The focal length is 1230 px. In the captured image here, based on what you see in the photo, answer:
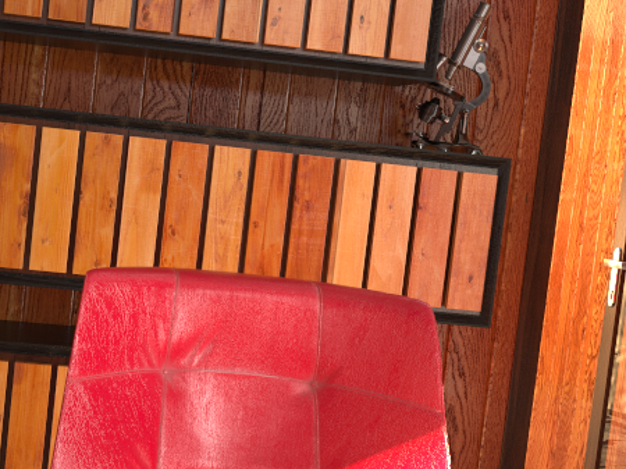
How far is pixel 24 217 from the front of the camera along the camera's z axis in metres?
2.61

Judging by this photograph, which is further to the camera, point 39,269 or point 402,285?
point 402,285

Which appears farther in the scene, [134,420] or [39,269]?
[39,269]

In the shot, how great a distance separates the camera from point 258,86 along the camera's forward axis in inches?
119

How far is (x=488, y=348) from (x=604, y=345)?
941mm

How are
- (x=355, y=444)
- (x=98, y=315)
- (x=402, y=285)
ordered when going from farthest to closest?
(x=402, y=285), (x=355, y=444), (x=98, y=315)

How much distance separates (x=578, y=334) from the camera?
460 centimetres

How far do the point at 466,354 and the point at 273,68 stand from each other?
0.89 metres

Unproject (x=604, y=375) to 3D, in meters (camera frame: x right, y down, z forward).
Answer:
(0.91, 0.44, 4.00)

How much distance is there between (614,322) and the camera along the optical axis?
3976mm

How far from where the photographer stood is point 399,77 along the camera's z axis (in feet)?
9.13

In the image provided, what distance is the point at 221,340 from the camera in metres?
1.97

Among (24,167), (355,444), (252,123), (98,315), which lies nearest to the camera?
(98,315)

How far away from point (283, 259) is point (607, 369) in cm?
161

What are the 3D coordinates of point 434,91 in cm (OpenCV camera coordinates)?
(28, -34, 296)

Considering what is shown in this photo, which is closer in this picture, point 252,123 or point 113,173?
point 113,173

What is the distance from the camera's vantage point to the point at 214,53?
2.69 m

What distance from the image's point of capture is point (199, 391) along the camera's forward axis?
196 cm

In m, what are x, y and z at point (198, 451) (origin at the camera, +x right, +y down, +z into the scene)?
(-0.18, 0.34, 1.94)

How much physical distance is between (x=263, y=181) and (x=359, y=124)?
452 mm

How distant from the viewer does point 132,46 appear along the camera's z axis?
8.69 feet

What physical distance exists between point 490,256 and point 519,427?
58 centimetres

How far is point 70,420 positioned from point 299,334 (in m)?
0.43
